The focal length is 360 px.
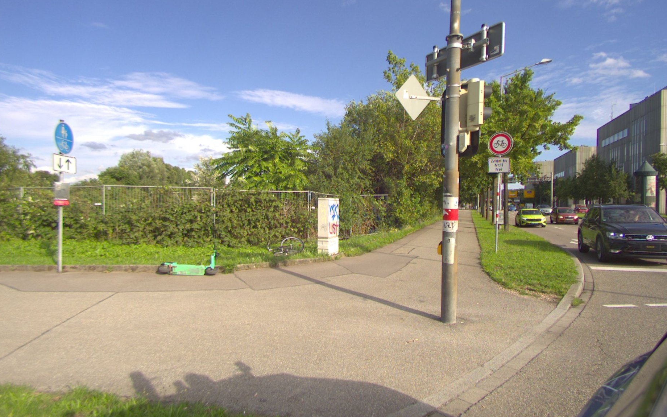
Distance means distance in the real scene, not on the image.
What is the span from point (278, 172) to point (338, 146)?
9.25ft

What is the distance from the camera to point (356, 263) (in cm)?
870

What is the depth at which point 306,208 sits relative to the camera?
13.5 meters

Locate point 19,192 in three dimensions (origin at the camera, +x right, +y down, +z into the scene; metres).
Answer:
(-11.39, -0.55, 12.74)

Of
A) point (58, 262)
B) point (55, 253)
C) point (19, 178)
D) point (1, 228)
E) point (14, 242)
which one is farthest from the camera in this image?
point (19, 178)

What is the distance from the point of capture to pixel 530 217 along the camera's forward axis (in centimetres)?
2846

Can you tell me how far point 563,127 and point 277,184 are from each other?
42.1 ft

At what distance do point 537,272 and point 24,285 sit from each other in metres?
9.67

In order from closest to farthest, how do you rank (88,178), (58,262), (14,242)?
(58,262)
(14,242)
(88,178)

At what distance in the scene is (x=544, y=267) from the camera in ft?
27.4

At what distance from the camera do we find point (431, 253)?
10.5 metres

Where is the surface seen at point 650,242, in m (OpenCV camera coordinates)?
(8.32, 0.85, 9.66)

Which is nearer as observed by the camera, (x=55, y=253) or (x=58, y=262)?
(x=58, y=262)

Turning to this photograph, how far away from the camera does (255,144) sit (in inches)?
560

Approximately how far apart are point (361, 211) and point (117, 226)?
395 inches

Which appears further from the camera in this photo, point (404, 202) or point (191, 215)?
point (404, 202)

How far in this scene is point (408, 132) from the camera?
1645cm

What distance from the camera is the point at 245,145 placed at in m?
14.5

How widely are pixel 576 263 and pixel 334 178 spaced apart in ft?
29.2

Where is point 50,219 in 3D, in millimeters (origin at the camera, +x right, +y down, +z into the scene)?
(-9219, 353, 11488)

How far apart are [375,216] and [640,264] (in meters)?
10.3

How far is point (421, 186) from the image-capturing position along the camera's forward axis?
24.4 metres
